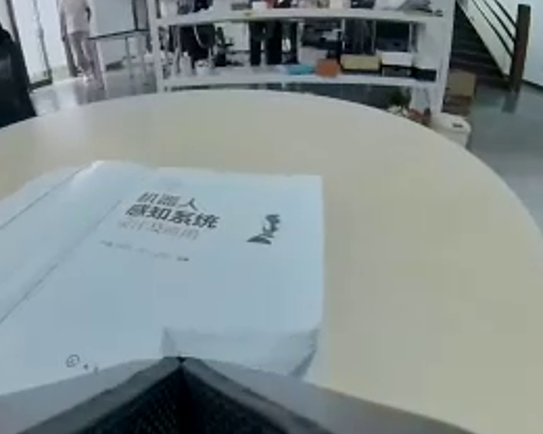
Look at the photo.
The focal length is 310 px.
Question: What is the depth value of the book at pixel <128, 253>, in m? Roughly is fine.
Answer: 0.21 meters

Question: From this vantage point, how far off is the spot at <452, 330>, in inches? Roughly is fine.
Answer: 7 inches

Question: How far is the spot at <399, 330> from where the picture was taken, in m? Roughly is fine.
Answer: 0.18 meters

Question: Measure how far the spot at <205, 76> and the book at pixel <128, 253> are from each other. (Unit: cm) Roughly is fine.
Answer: 214 centimeters

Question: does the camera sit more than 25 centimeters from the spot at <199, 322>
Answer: no

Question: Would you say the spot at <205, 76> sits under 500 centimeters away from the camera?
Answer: yes

